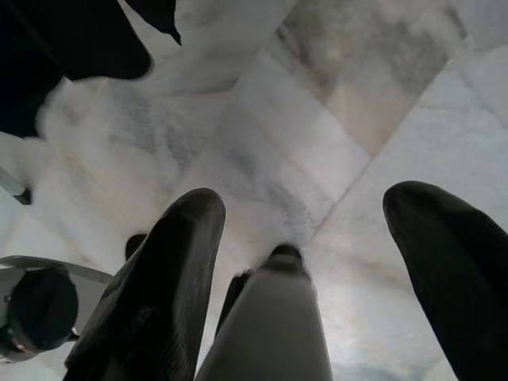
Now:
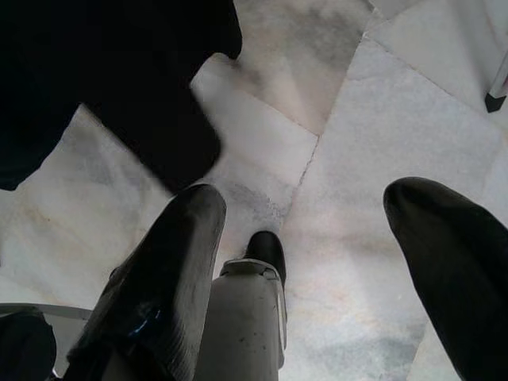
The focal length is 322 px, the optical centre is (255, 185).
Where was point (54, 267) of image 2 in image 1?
[81, 219]
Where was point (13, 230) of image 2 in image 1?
[49, 173]
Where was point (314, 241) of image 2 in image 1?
[340, 260]
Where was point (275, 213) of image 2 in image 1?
[307, 223]
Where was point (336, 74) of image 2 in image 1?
[407, 97]
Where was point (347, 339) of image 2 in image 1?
[346, 361]
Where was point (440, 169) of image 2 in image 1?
hidden
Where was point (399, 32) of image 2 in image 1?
[488, 68]
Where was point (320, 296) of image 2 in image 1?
[331, 314]
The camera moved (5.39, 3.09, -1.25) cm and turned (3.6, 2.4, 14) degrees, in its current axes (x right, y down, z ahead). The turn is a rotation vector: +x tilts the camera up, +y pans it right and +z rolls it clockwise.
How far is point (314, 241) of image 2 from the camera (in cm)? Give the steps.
In image 1: (340, 260)
Lens distortion: small
Without the rotation = (340, 260) rotated by (-3.6, -2.4, -14) degrees = (345, 259)
Parallax in x = 345 - 314 = 31 px
Pixels from centre = 345 - 255 = 90 px
Depth = (focal length × move right - pixels from centre × move ahead) / parallax = (322 × 5.39 - 90 × (-1.25)) / 31 = (1735.58 - (-112.5)) / 31 = 1848.08 / 31 = 59.6 cm
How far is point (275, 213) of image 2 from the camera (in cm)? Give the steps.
In image 1: (307, 223)
Lens distortion: small
Without the rotation = (307, 223) rotated by (-3.6, -2.4, -14) degrees = (304, 231)
Parallax in x = 304 - 275 = 29 px
Pixels from centre = 304 - 255 = 49 px
Depth = (focal length × move right - pixels from centre × move ahead) / parallax = (322 × 5.39 - 49 × (-1.25)) / 29 = (1735.58 - (-61.25)) / 29 = 1796.83 / 29 = 62.0 cm
